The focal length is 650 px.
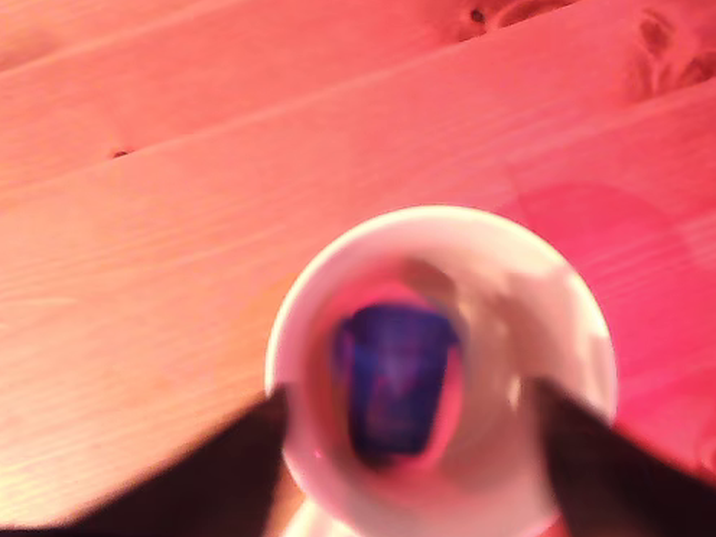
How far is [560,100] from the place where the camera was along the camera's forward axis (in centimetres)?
24.5

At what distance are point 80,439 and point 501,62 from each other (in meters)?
0.206

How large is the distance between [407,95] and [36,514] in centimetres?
19.9

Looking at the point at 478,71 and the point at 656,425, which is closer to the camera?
the point at 656,425

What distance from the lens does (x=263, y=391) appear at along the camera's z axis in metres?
0.234

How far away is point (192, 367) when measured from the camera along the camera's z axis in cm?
23.5

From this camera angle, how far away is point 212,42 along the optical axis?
25.3 centimetres

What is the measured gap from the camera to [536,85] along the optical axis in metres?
0.246

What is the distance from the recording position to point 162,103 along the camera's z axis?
0.250 metres

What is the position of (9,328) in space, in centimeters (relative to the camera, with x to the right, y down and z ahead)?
(-12.4, 2.1, 24.0)

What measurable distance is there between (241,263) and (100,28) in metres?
0.109

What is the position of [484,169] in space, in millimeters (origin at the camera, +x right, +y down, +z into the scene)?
(47, -37, 242)

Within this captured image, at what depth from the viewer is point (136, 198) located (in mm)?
245

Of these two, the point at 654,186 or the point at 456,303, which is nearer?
the point at 456,303

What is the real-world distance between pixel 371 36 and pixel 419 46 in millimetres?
19

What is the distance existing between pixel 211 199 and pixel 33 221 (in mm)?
65

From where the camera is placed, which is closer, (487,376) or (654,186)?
(487,376)

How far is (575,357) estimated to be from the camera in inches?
6.35

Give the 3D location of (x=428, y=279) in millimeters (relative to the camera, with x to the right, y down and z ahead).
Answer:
(22, 3, 204)

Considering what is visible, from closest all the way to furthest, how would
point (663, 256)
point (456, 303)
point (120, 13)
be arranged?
point (456, 303)
point (663, 256)
point (120, 13)

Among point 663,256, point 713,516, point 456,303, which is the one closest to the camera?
point 713,516

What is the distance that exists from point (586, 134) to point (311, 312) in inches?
5.46

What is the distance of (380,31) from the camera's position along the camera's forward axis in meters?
0.252
